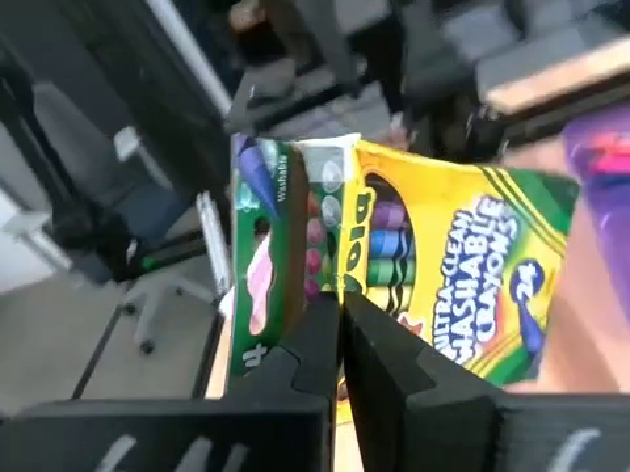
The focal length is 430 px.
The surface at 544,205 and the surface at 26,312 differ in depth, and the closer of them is the surface at 544,205.
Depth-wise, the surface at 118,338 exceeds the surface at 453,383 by 2.04 meters.
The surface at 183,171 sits 0.62 meters from the camera.
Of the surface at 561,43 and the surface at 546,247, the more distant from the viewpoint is the surface at 561,43.
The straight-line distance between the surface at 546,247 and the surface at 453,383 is 0.12 meters.
